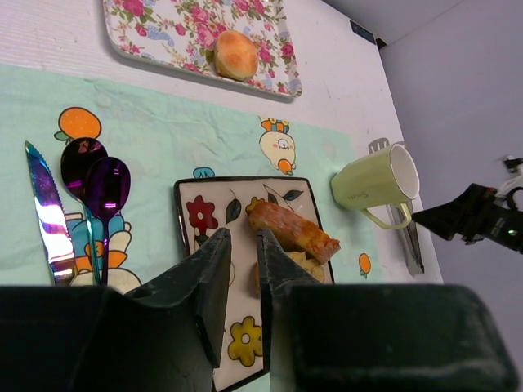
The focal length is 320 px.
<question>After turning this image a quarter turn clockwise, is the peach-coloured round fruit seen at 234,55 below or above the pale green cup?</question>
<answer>Above</answer>
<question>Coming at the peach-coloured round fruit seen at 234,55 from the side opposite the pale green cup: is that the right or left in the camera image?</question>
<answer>Left</answer>
